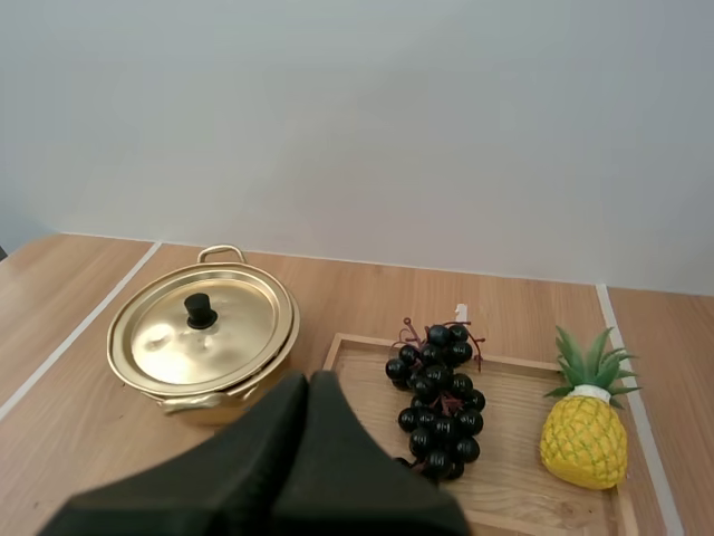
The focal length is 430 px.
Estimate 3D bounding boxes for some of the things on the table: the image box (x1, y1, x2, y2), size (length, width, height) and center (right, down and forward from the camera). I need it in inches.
- gold metal pot: [107, 246, 300, 425]; [11.8, 6.5, 4.0]; [-6.9, 1.5, 18.3] in

